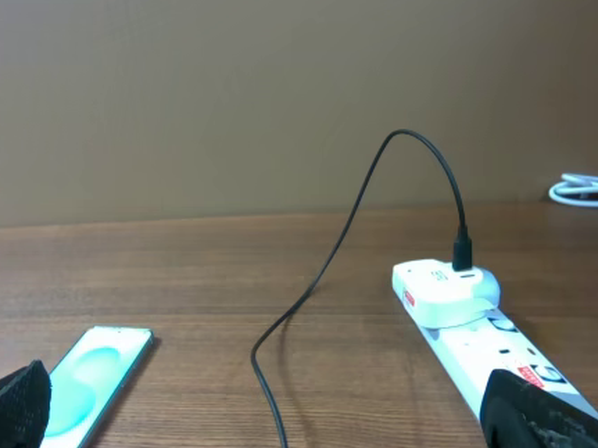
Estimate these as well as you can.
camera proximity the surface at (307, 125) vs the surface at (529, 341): the surface at (529, 341)
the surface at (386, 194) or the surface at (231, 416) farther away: the surface at (386, 194)
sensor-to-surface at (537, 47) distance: 55.1 centimeters
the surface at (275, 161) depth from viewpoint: 61.7 centimeters
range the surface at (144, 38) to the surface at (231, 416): 46.0 centimeters
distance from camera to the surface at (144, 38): 55.0 centimeters
